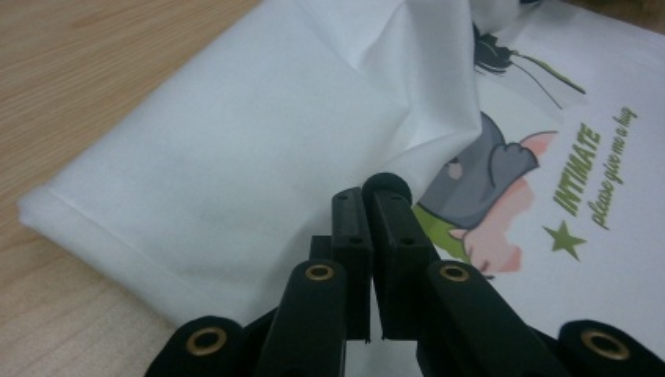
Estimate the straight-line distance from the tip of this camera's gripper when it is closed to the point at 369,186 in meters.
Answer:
0.010

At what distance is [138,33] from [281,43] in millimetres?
82

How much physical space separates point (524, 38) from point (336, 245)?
22.4 centimetres

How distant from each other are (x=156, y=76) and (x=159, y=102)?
3.6cm

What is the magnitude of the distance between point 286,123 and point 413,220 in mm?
91

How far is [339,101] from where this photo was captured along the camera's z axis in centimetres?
16.8

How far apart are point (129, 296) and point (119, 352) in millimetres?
17

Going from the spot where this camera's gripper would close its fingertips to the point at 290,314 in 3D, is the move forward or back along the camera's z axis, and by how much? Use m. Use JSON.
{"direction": "back", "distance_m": 0.056}

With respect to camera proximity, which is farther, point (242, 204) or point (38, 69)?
point (38, 69)

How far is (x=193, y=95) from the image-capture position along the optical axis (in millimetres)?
153

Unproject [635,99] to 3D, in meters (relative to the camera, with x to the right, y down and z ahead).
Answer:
(0.184, -0.054, 0.204)

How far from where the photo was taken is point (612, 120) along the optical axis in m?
0.192

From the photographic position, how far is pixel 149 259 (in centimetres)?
9.8

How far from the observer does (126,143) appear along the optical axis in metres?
0.126

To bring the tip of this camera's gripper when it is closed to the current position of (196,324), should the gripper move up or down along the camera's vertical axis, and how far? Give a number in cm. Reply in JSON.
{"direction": "down", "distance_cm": 1.7}

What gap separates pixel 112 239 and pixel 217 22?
153 millimetres

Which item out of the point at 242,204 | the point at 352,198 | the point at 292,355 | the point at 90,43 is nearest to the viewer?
the point at 292,355

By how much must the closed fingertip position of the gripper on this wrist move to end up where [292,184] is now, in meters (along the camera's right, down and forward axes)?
(-0.025, -0.009, 0.022)

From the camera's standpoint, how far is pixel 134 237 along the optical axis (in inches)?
3.95

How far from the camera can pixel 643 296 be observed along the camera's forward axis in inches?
5.31

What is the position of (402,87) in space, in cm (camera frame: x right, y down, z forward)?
(3.6, -5.2, 17.5)

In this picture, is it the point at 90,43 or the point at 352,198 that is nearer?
the point at 352,198

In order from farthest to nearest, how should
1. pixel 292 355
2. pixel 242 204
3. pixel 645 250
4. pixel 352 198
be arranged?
pixel 645 250 → pixel 242 204 → pixel 352 198 → pixel 292 355

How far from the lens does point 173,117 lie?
0.141 meters

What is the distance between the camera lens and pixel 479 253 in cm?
13.7

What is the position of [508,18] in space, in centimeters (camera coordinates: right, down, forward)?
(11.7, -11.3, 22.4)
